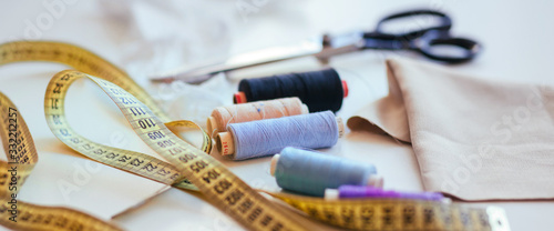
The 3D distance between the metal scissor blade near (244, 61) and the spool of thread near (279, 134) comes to four inches.
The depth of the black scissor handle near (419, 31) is twenty-two inches.
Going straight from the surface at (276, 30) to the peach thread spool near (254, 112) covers seven inches.
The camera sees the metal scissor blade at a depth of twenty-one inches.
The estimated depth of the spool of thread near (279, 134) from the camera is seventeen inches.
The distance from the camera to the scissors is twenty-two inches.
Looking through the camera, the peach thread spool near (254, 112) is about eighteen inches away.
